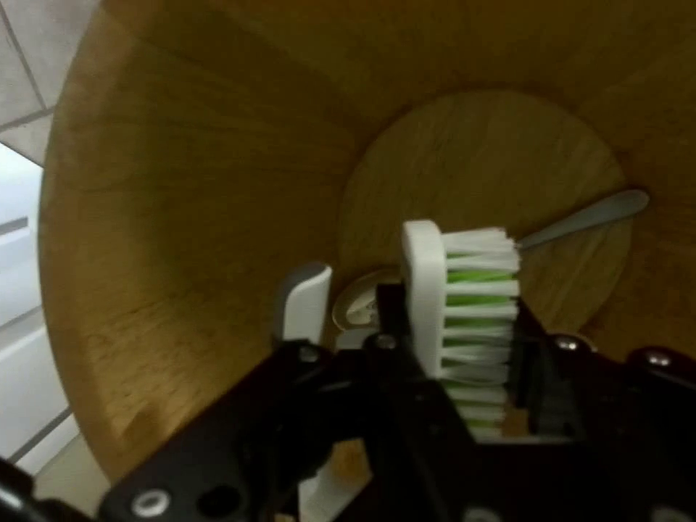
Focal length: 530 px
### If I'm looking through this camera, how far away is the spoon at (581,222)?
About 274 mm.

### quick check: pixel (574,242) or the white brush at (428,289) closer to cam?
The white brush at (428,289).

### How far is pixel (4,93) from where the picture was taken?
About 1082 mm.

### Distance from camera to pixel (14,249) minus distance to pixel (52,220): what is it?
About 719 mm.

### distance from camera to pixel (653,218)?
About 262 mm.

